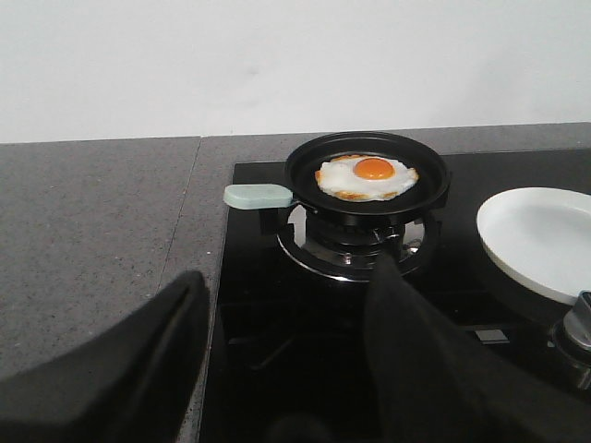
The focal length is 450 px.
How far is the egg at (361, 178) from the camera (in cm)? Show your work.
Real size: about 10.6 cm
Endpoints: (316, 178), (418, 178)
Size in the image = 418 - 316 = 102 px
Depth = focal length * real size / size in the image = 450 * 10.6 / 102 = 46.8 cm
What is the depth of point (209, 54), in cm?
66.8
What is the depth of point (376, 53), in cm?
68.1
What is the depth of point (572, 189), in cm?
58.4
